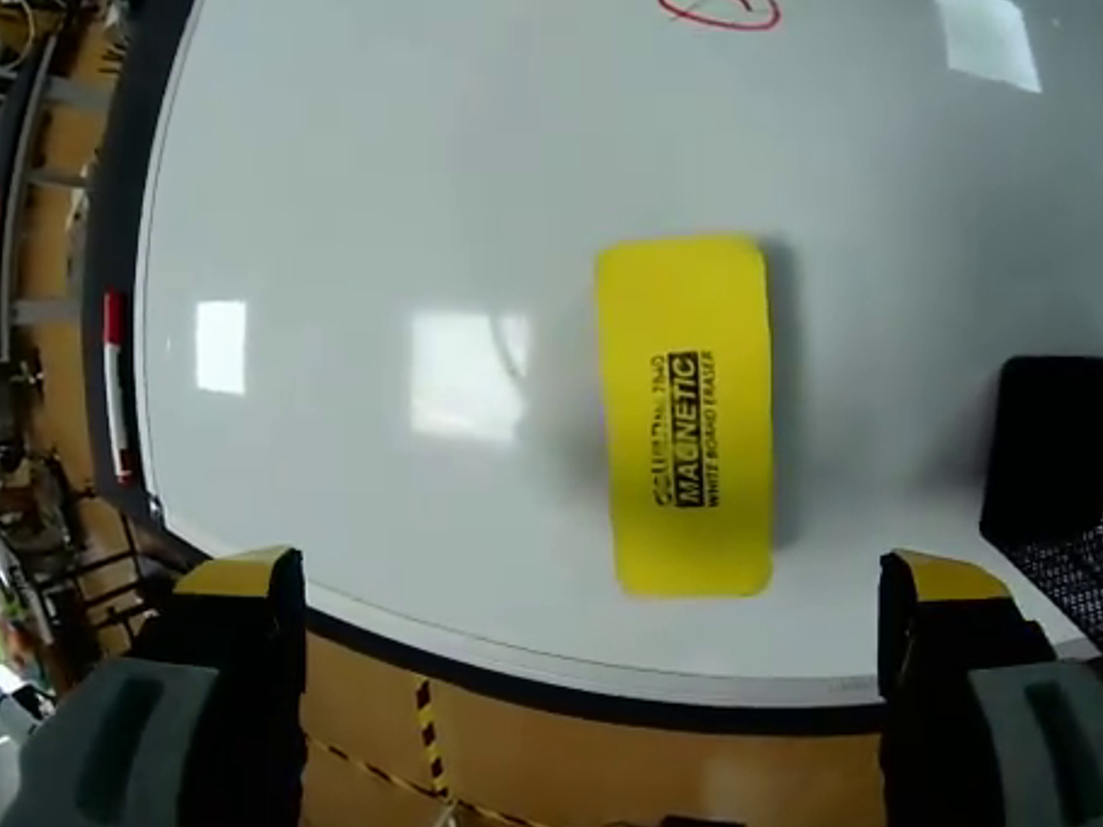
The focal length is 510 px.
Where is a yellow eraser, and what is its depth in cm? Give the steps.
Location: (684, 301)
Endpoints: (607, 420), (769, 413)
Size in pixels = √((769 - 607)² + (420 - 413)²) = 162 px
Real size ≈ 4.7 cm
Distance from the camera = focal length × real size / size in pixels = 510 × 4.7 / 162 = 14.8 cm
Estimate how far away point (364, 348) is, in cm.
19.5
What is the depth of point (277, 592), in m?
0.069
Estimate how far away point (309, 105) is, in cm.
20.0
